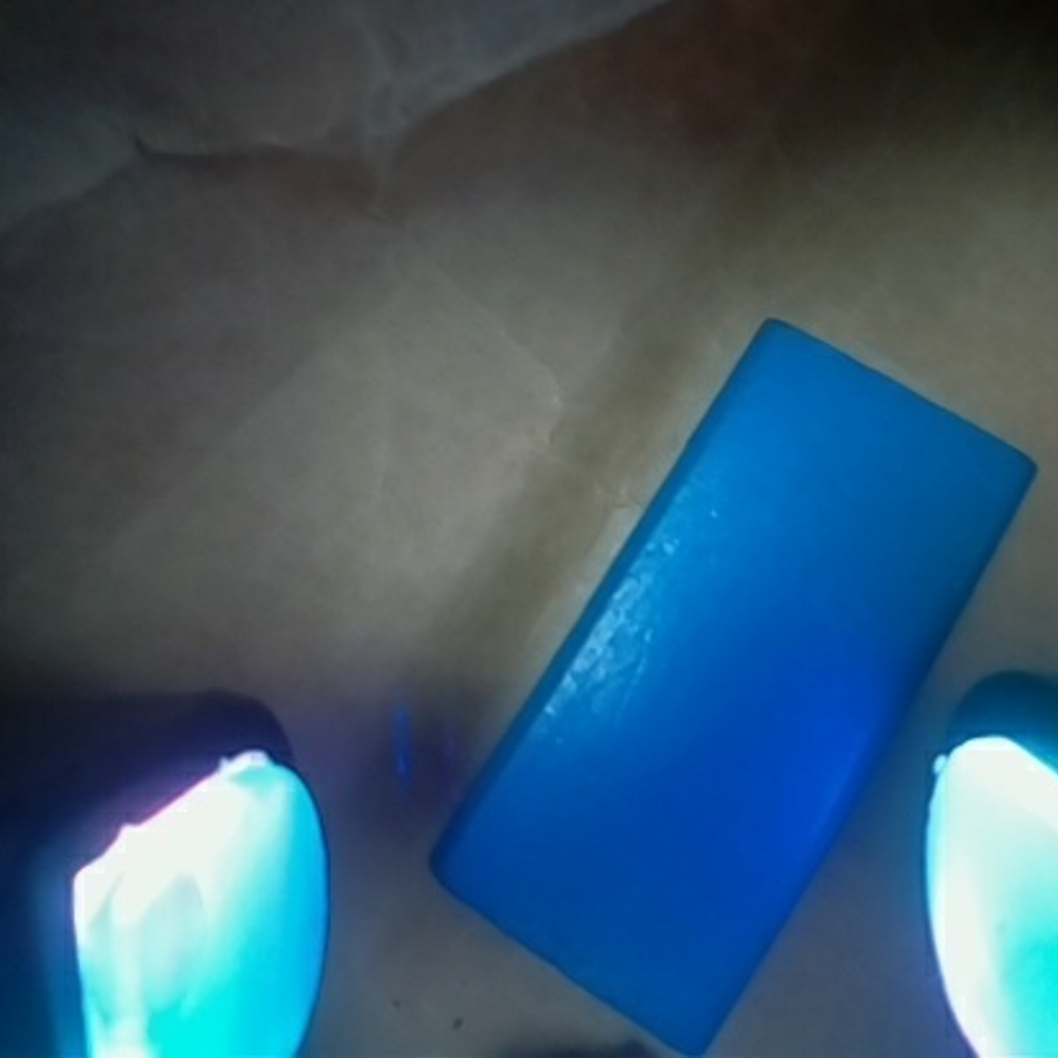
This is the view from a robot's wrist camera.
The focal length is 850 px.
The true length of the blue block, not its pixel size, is 0.060 m.
